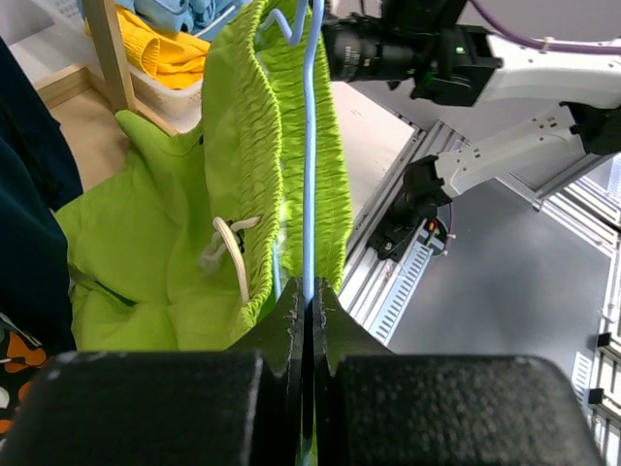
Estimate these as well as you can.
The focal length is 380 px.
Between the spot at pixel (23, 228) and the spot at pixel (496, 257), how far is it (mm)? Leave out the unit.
771
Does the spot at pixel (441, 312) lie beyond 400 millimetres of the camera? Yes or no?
yes
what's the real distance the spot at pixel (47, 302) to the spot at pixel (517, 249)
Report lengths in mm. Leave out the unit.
827
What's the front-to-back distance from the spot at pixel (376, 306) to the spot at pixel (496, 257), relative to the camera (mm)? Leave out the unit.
117
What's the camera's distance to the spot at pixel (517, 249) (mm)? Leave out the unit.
794
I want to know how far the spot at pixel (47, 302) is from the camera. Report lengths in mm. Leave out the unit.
430
